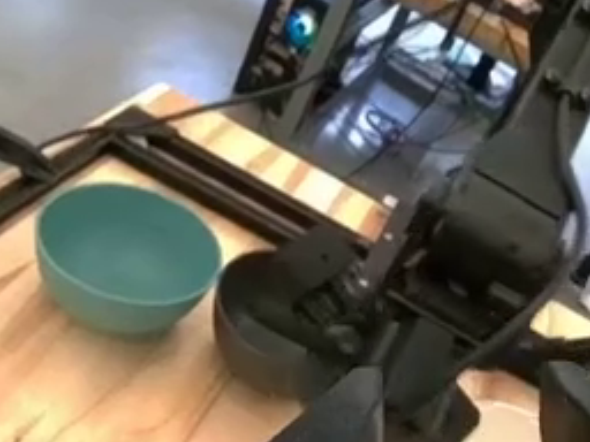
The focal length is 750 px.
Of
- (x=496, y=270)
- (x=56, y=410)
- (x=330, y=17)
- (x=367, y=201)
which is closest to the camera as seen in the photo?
(x=496, y=270)

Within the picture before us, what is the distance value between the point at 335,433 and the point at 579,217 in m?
0.345

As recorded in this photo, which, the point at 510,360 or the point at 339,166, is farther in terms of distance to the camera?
the point at 339,166

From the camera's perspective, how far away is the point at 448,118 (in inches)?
125.96

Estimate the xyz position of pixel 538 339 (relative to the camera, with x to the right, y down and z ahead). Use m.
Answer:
(0.281, 0.137, 0.829)

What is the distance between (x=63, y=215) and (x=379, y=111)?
2.489m

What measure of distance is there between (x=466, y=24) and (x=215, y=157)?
122.5cm

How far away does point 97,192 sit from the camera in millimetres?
659

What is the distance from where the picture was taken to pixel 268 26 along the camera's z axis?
2.771m

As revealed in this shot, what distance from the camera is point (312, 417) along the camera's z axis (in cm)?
8.5

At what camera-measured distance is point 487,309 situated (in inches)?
15.81

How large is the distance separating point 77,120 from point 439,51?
1.753 m

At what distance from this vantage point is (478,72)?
3.398 m

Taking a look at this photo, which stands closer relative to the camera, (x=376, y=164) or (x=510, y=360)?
(x=510, y=360)

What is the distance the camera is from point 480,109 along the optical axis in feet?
10.967

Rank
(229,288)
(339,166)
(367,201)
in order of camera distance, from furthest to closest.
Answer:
(339,166), (367,201), (229,288)

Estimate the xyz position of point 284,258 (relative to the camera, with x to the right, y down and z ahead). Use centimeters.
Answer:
(-0.6, 2.7, 52.9)

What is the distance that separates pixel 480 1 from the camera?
6.298 ft

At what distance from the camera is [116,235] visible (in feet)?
2.196

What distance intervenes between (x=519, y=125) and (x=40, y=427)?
0.396 meters

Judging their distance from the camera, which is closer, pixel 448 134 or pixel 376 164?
pixel 376 164

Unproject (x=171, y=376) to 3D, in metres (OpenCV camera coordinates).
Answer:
(-0.101, 0.130, 0.633)

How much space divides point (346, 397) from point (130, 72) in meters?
2.817
